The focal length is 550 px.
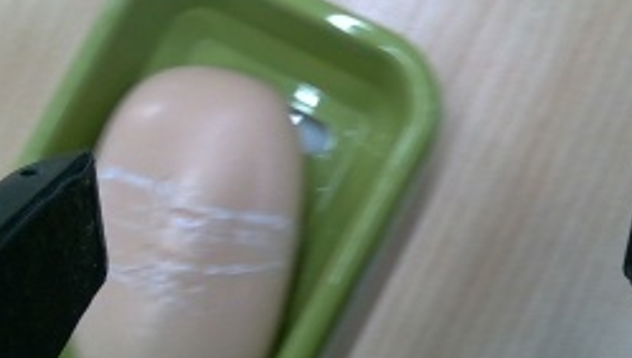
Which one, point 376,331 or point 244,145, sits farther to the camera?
point 376,331

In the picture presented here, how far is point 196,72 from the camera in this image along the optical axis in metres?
0.150

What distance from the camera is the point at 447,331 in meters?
0.161

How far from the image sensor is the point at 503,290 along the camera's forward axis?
0.160 metres

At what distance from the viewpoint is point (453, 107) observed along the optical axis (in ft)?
0.545

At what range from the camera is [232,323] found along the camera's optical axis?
138 millimetres

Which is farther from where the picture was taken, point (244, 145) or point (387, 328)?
point (387, 328)

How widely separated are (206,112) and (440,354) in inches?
3.74

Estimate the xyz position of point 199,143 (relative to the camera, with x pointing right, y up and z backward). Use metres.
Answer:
(-0.030, 0.009, -0.140)

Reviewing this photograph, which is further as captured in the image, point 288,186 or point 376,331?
point 376,331

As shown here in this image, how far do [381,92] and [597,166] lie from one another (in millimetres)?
67

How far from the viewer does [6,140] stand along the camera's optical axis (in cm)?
18.5

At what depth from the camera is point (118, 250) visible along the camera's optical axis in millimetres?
140

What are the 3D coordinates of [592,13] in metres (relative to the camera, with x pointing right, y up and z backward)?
(0.083, 0.049, -0.164)

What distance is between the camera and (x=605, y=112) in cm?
16.1

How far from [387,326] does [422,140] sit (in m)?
0.061

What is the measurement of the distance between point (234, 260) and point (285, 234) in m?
0.015

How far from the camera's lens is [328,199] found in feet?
0.522

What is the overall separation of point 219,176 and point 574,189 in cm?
10.1

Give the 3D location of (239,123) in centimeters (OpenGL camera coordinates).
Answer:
(-2.0, 1.4, -14.2)

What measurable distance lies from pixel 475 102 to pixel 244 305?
0.294ft
